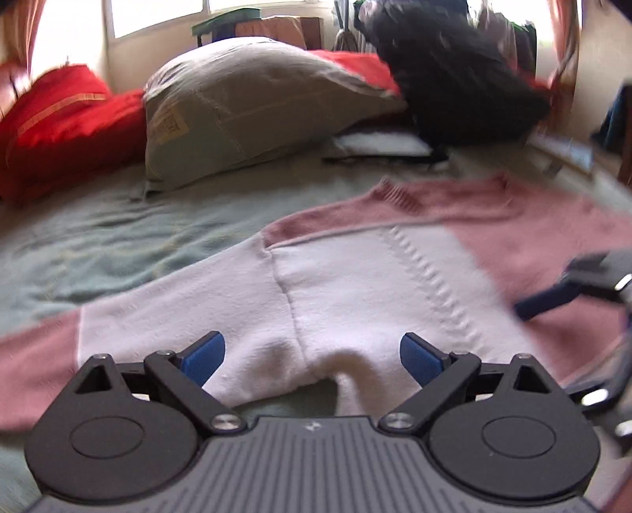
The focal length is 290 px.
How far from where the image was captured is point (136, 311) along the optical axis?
0.203 meters

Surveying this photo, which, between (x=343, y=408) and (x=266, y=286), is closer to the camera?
(x=343, y=408)

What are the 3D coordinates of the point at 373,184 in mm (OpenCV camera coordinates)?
(77, -105, 361)

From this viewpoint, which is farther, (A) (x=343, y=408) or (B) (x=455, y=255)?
(B) (x=455, y=255)

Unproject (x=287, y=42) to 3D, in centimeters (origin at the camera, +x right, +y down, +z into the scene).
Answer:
(-13.7, -118.8, 123.1)

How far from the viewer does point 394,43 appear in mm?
437

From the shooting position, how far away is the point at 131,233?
30.3 cm

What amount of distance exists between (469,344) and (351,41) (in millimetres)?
1890

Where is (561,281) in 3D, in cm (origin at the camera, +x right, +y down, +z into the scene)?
(18.8, 1.1, 16.5)

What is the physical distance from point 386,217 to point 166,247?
22.7cm

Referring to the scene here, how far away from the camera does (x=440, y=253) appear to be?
0.240m

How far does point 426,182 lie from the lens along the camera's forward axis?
341mm

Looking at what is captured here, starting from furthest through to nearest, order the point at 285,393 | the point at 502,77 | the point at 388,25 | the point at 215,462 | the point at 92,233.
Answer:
the point at 388,25 → the point at 502,77 → the point at 92,233 → the point at 285,393 → the point at 215,462

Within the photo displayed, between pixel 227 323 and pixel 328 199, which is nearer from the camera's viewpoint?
pixel 227 323

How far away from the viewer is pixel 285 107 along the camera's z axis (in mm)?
407

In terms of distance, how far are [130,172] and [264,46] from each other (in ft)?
1.186

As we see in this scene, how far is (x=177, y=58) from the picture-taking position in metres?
0.599

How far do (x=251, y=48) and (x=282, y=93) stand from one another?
18.8cm

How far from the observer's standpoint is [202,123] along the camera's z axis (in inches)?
15.20

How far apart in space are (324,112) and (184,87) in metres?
0.253

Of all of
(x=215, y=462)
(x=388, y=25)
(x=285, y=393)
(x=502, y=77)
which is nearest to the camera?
(x=215, y=462)

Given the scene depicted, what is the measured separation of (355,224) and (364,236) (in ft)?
0.070

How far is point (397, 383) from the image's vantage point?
15.3 centimetres
